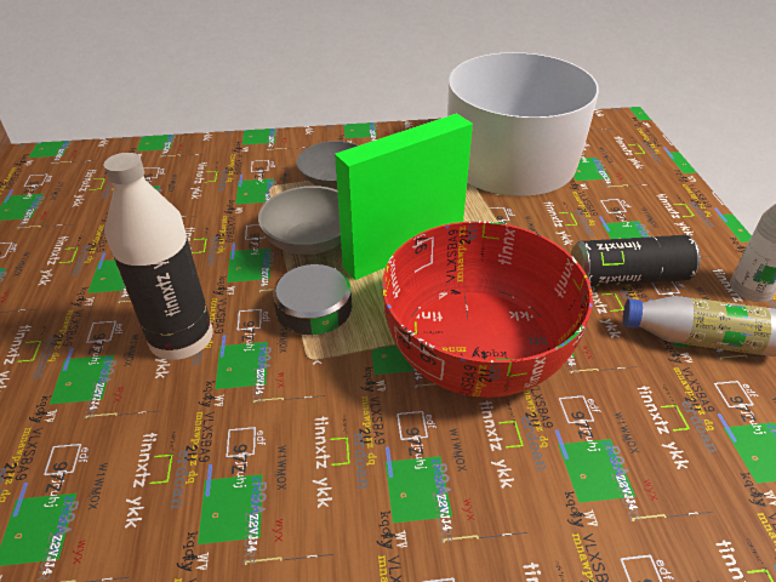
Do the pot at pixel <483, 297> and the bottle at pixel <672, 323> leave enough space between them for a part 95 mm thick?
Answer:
no
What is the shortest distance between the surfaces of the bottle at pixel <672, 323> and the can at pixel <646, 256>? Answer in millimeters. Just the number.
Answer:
39
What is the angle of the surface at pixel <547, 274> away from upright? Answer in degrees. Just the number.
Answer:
13
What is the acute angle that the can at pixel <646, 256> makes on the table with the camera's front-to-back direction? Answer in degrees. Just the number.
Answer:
85
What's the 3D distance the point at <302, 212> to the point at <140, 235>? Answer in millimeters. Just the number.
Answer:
296
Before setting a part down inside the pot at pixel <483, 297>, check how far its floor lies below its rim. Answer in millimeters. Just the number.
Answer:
81
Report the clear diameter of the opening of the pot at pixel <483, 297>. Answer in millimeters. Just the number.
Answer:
197
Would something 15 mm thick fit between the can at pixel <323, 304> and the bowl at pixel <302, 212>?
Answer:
yes
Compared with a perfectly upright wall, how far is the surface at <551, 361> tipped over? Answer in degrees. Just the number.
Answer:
4
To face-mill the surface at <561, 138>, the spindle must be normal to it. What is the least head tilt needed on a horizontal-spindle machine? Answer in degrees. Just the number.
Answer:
1
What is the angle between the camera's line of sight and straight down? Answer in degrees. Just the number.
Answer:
47
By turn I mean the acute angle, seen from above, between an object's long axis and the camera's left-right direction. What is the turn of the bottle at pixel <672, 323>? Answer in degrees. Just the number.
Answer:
12
